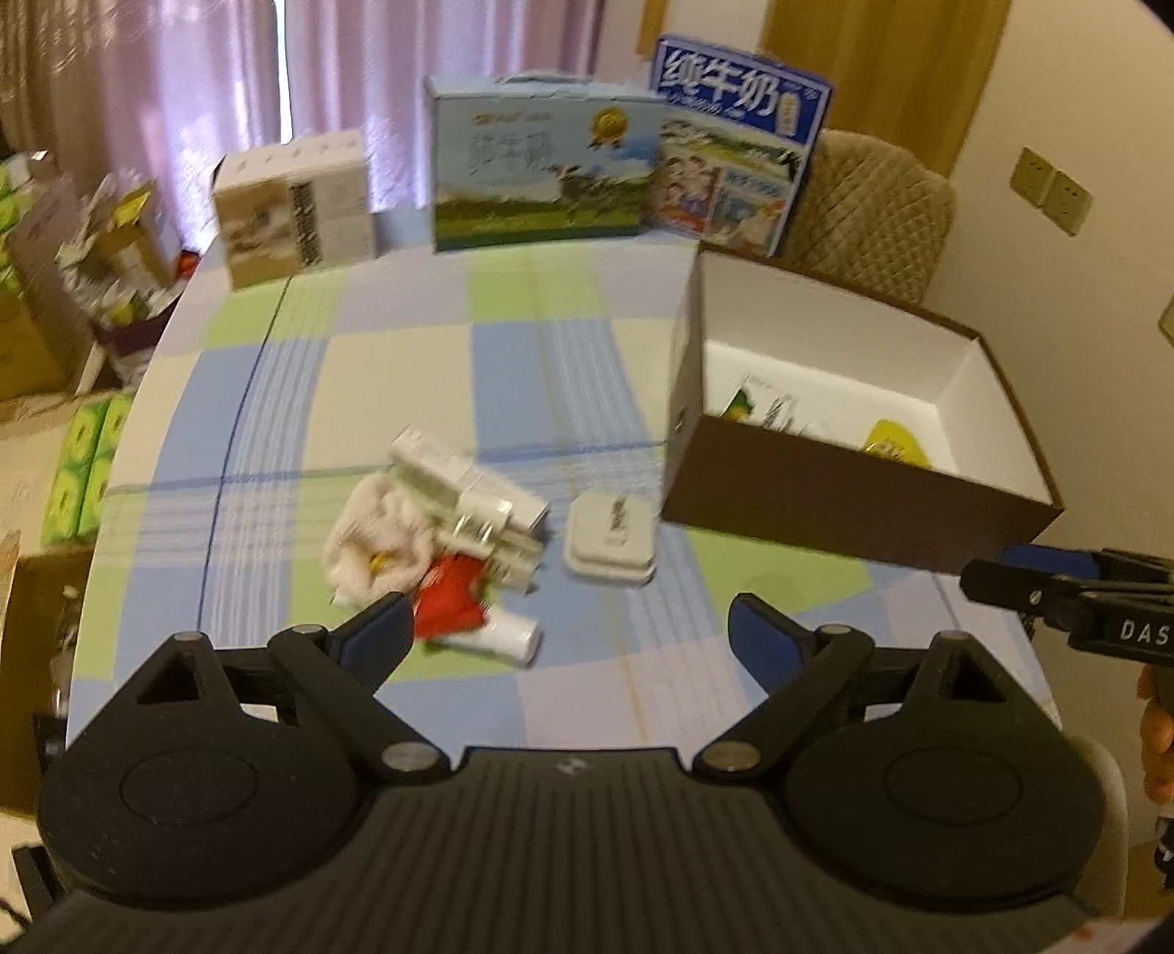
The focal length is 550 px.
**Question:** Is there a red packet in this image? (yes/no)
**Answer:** Yes

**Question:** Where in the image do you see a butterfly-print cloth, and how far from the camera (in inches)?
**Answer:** There isn't a butterfly-print cloth in this view.

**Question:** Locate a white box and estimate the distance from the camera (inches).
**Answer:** column 293, row 206, 19.2 inches

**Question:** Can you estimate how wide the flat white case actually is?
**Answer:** I'd put it at 2.5 inches.

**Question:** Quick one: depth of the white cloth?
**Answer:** Estimated at 12.1 inches.

